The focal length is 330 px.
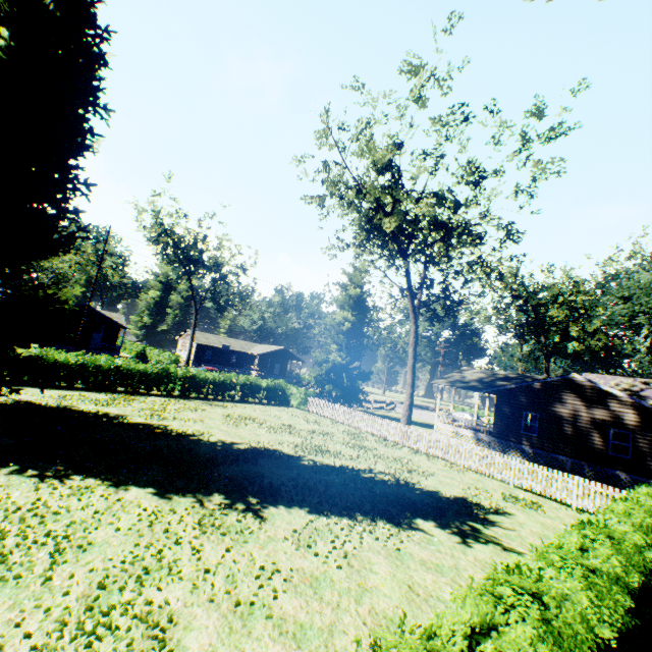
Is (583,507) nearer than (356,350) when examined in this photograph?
Yes

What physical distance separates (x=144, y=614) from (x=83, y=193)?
16.0m

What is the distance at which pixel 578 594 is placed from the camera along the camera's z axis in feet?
14.1

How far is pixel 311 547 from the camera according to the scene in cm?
739

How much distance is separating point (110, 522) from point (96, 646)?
3109mm

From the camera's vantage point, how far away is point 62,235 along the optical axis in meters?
14.4

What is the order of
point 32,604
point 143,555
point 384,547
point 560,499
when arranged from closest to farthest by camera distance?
point 32,604 < point 143,555 < point 384,547 < point 560,499

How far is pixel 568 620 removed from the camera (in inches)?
146

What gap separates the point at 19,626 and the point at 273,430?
48.4ft

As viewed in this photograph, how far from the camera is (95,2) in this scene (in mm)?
14352

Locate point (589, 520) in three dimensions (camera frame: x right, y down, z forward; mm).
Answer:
(5623, 4144, 6961)

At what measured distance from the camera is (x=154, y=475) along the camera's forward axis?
386 inches

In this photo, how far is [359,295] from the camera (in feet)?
118

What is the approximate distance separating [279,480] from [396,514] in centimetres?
399

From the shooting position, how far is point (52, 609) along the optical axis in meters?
4.64

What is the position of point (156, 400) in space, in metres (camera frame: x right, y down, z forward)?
(-11.14, 4.92, 21.41)

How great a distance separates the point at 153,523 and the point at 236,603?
10.1ft

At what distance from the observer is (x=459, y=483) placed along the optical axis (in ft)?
49.0

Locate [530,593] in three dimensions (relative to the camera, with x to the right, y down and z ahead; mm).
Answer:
(2736, 3582, 4367)

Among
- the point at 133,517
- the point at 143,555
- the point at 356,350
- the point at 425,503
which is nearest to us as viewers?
the point at 143,555

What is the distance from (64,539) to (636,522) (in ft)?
42.2

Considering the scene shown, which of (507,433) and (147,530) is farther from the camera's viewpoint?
(507,433)

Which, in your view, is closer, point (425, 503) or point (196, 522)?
point (196, 522)
